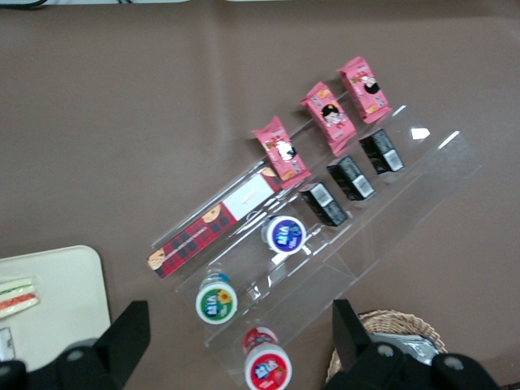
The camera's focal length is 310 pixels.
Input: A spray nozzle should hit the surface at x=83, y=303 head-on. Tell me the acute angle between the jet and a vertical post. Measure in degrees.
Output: Around 0 degrees
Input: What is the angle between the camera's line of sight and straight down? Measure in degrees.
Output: Around 8 degrees
